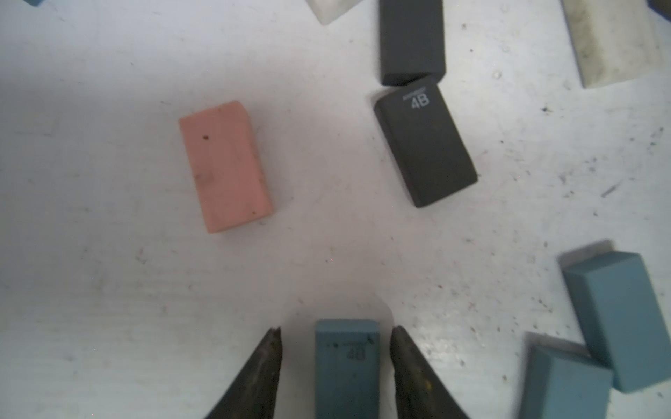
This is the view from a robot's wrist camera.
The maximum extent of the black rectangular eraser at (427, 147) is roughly 4 cm.
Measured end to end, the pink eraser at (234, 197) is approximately 4 cm.
